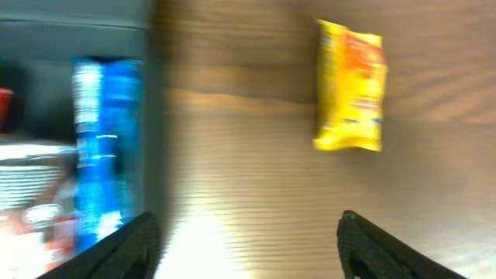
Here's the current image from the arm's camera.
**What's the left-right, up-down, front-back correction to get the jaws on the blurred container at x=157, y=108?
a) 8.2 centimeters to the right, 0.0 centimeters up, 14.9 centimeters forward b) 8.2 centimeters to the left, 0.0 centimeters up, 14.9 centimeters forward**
b

